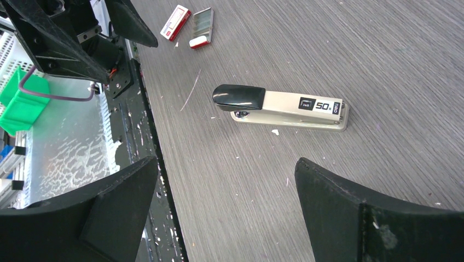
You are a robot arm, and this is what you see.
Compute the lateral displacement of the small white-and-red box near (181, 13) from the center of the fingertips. left 8.7 cm
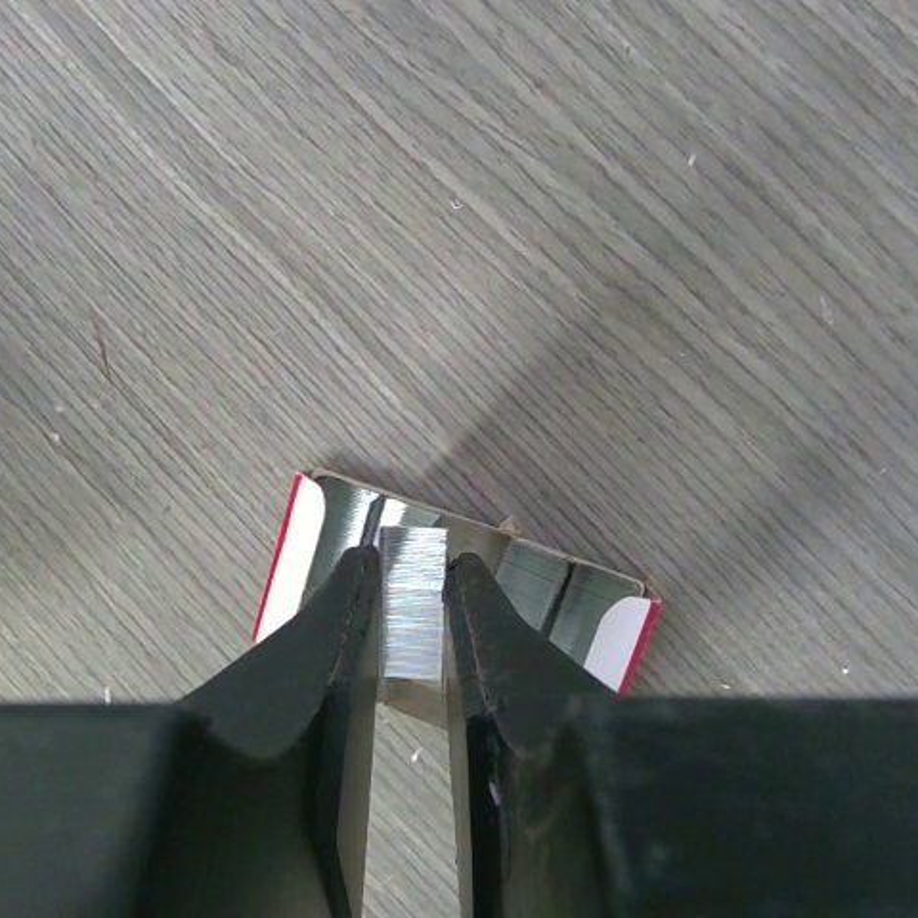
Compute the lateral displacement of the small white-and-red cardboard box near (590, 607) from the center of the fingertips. right 3.3 cm
